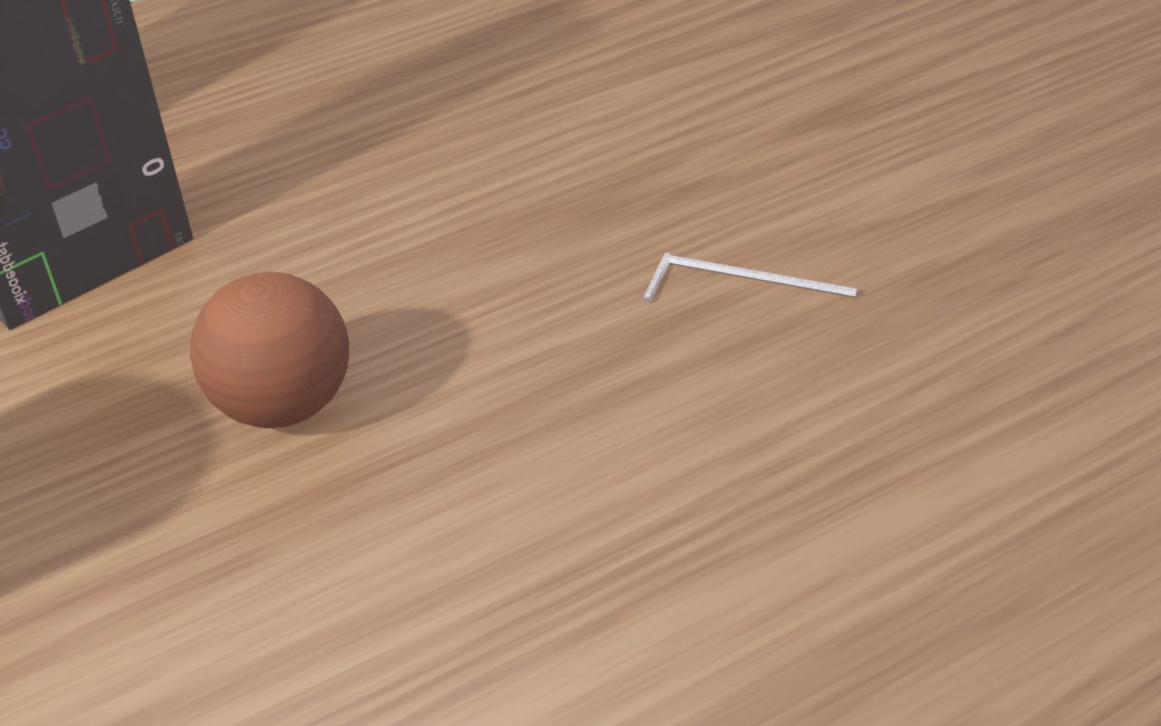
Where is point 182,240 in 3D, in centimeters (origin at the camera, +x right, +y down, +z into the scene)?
(-16.9, -5.2, 63.9)

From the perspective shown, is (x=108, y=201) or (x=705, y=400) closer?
(x=705, y=400)

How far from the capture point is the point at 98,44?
1.858 ft

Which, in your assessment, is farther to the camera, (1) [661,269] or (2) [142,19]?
(2) [142,19]

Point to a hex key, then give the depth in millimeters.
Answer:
[743,274], 609 millimeters

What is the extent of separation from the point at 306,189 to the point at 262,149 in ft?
0.134

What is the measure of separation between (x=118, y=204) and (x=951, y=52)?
398mm

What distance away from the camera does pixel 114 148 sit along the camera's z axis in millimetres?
594

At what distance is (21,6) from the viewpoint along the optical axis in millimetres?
538

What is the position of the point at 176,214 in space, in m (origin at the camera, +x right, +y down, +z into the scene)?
(-0.170, -0.062, 0.630)

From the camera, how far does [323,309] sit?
534 millimetres

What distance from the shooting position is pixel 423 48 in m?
0.753

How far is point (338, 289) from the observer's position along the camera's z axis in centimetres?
61.5

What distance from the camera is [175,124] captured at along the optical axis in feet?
2.331

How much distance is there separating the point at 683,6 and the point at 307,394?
347 mm

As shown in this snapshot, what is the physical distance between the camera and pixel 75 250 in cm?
60.5

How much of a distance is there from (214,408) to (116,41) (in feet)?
0.475

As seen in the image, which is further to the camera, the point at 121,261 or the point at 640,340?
the point at 121,261
